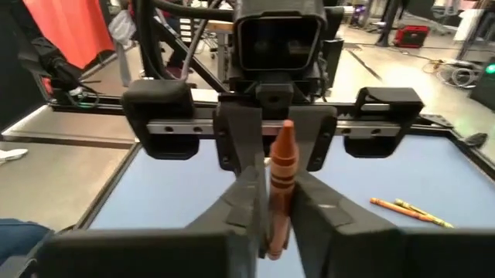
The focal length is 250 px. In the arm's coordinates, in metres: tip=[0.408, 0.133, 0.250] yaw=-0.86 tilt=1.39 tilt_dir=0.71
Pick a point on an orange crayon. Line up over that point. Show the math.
Orange crayon: at (284, 151)
Where the gripper would land: below the picture
Offset right in the picture ≈ 0.002 m
Offset up in the picture ≈ -0.013 m, after correcting for the viewing angle (in raw pixels, the point is above the landing spot)
Picture right, in the arm's axes = (cos(yaw), sin(yaw)) = (cos(-0.86), sin(-0.86)) = (0.652, -0.758)
Picture up, in the arm's axes = (-sin(yaw), cos(yaw)) = (0.758, 0.652)
Move = offset right × picture right + offset up × picture up = 0.002 × (0.652, -0.758) + (-0.013) × (0.758, 0.652) = (-0.009, -0.010) m
Goal = tip + move = (0.408, 0.133) + (-0.009, -0.010) = (0.399, 0.123) m
Distance to move = √((-0.009)² + (-0.010)²) = 0.013 m
Already lined up (within 0.02 m)? 0.013 < 0.02, so yes
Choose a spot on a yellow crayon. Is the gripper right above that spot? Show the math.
Yellow crayon: at (399, 201)
Where the gripper would land: below the picture
Offset right in the picture ≈ 0.261 m
Offset up in the picture ≈ 0.232 m
Picture right, in the arm's axes = (cos(yaw), sin(yaw)) = (cos(-0.86), sin(-0.86)) = (0.652, -0.758)
Picture up, in the arm's axes = (-sin(yaw), cos(yaw)) = (0.758, 0.652)
Move = offset right × picture right + offset up × picture up = 0.261 × (0.652, -0.758) + 0.232 × (0.758, 0.652) = (0.346, -0.047) m
Goal = tip + move = (0.408, 0.133) + (0.346, -0.047) = (0.754, 0.086) m
Distance to move = √(0.346² + (-0.047)²) = 0.349 m
Lined up (within 0.02 m)? 0.349 ≥ 0.02, so no
